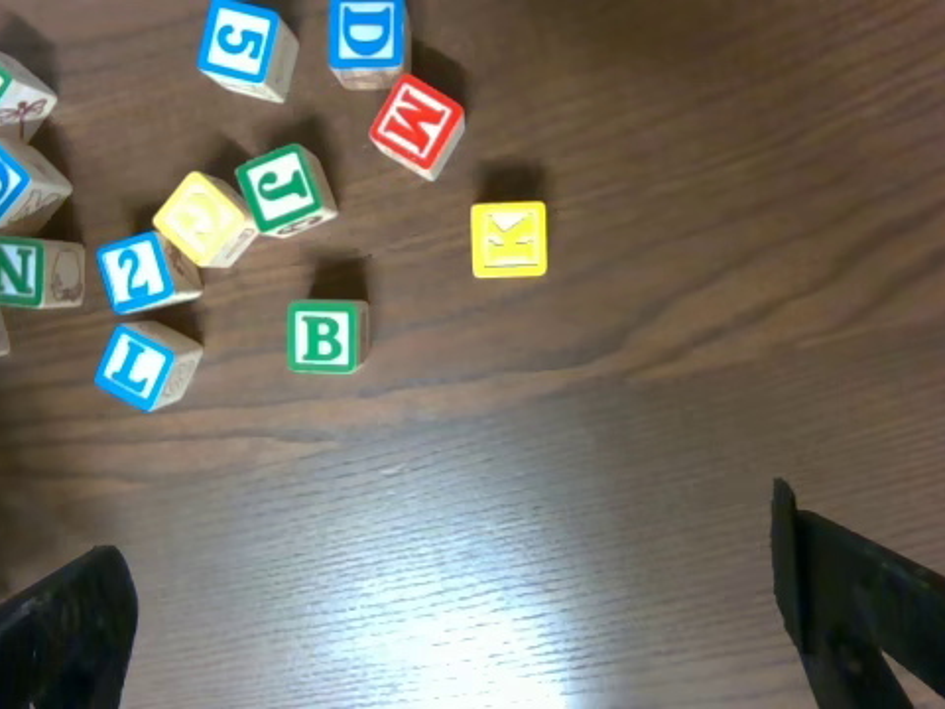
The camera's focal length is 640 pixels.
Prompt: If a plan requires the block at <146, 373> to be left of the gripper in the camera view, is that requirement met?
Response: yes

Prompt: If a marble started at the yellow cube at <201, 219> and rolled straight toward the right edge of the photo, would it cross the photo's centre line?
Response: yes

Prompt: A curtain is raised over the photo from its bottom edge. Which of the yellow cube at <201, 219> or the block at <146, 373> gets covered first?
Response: the block

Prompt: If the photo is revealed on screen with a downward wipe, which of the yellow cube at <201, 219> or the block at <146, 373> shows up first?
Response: the yellow cube

